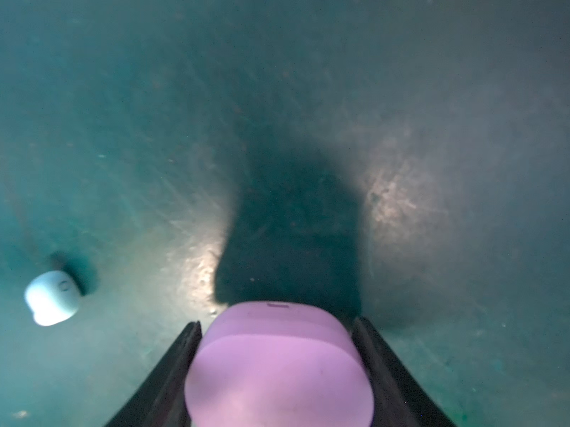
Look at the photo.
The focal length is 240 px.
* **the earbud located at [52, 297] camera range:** 9.7 cm
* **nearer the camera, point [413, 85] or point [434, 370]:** Point [413, 85]
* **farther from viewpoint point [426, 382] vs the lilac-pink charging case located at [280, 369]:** Point [426, 382]
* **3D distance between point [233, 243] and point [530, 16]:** 10.8 cm
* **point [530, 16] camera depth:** 6.5 cm
